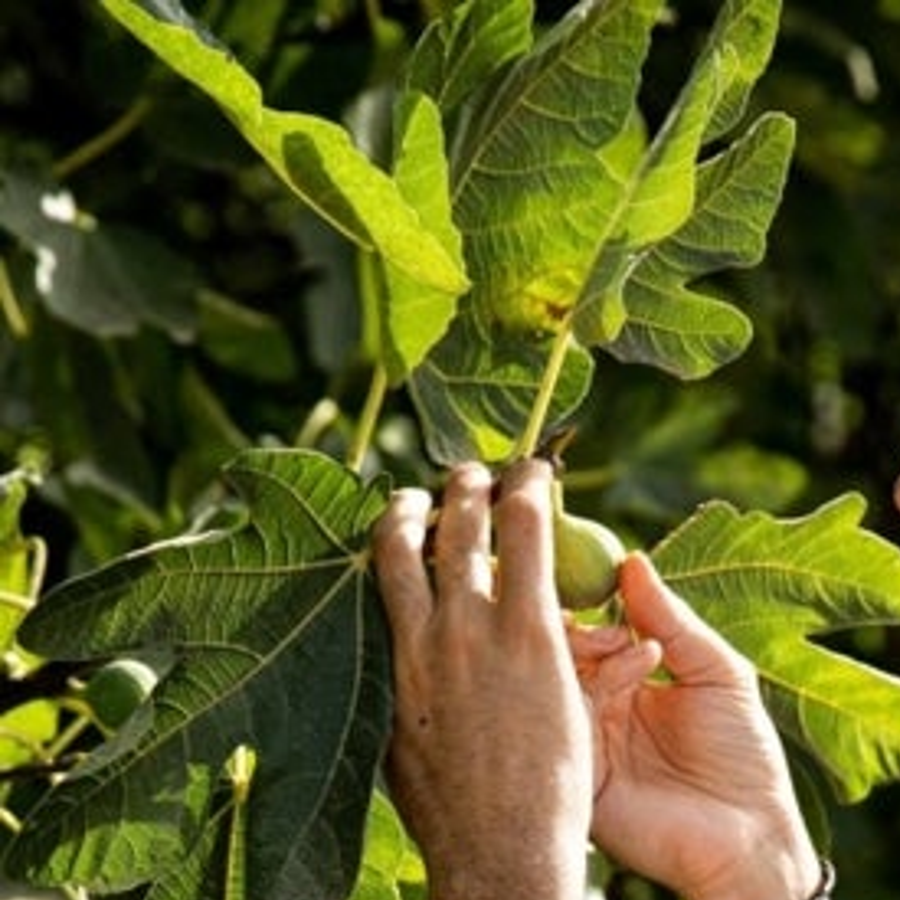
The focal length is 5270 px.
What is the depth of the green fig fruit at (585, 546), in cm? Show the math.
Opposite edges: (560, 483), (564, 607)
True span ≈ 3.8 cm
Span in the image = √((564 − 560)² + (607 − 483)²) = 124 px
Distance = focal length × true span / span in the image = 5270 × 3.8 / 124 = 161.5 cm
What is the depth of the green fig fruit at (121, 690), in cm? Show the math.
Opposite edges: (95, 720), (150, 665)
True span ≈ 2.5 cm
Span in the image = √((150 − 95)² + (720 − 665)²) = 78 px
Distance = focal length × true span / span in the image = 5270 × 2.5 / 78 = 168.9 cm
